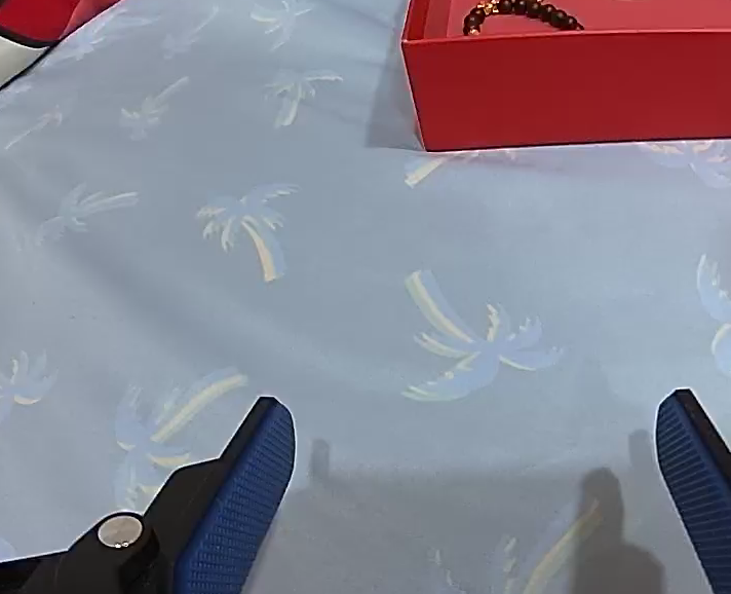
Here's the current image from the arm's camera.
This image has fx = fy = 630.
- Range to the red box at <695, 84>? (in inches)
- Somewhere near 7.4 inches.
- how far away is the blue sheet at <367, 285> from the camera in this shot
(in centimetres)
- 19.5 centimetres, roughly.
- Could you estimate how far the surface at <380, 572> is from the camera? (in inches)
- 5.3 inches from the camera.
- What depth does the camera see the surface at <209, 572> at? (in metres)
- Maybe 0.080 metres.
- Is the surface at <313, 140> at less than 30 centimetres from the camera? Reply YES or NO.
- YES
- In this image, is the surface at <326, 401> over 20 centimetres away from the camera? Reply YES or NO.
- NO
